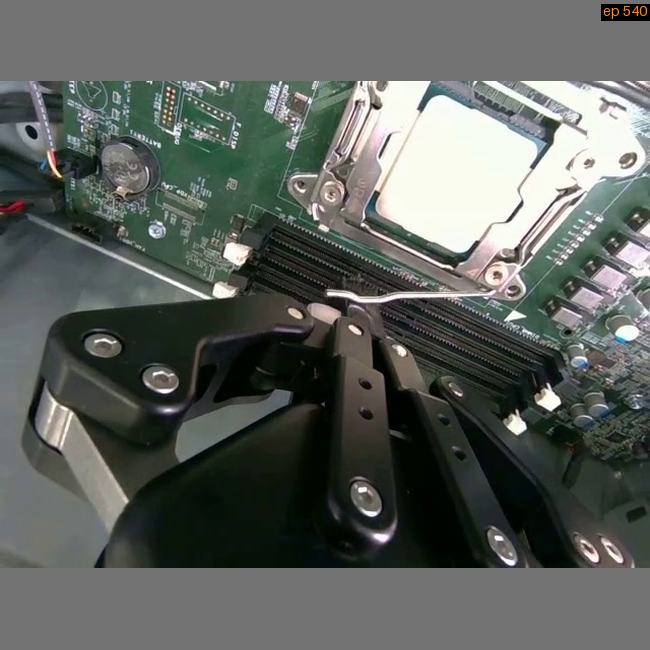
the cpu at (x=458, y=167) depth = 131 mm
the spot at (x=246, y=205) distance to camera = 163 mm
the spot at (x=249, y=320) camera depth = 102 mm
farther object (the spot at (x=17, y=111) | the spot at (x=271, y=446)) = the spot at (x=17, y=111)
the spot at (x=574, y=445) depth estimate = 190 mm
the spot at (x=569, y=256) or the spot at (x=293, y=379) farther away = the spot at (x=569, y=256)
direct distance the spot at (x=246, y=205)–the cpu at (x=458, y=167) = 82 mm
